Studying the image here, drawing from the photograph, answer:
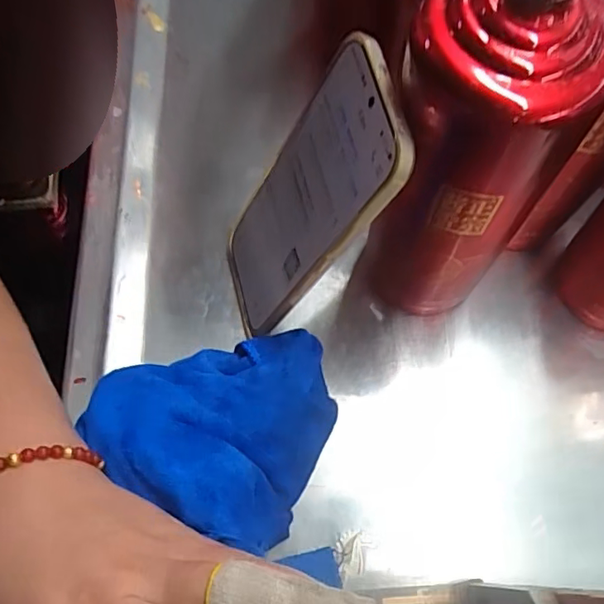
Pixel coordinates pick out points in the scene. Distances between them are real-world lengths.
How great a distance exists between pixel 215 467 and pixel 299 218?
154 millimetres

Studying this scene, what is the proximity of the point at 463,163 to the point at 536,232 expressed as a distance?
0.137 m

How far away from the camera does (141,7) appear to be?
17.94 inches

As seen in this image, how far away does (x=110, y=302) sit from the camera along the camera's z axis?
0.346m

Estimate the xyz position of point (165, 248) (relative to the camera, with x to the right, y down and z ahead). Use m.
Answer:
(-0.089, -0.030, 0.370)

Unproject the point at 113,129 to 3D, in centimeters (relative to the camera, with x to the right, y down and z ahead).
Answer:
(-12.9, -11.2, 40.7)

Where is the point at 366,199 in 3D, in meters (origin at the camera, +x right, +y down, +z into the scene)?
(0.030, -0.042, 0.247)

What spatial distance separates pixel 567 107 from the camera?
0.688 feet

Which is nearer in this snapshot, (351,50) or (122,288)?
(351,50)

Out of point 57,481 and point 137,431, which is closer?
point 57,481

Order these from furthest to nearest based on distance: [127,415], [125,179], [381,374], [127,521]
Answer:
[125,179]
[381,374]
[127,415]
[127,521]

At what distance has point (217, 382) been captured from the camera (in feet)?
0.986

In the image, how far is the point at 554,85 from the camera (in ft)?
0.682

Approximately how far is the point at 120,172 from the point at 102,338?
4.85 inches

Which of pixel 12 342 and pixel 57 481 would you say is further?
pixel 12 342

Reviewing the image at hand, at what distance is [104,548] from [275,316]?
161 millimetres

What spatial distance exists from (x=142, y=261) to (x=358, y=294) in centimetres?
14.3

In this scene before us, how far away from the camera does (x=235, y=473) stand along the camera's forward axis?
0.262 meters

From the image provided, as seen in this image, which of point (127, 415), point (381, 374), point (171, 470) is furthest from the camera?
point (381, 374)

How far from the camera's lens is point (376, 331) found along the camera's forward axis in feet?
1.144

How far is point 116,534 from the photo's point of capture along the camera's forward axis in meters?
0.208

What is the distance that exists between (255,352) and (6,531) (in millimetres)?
159

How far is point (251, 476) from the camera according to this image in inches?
10.58
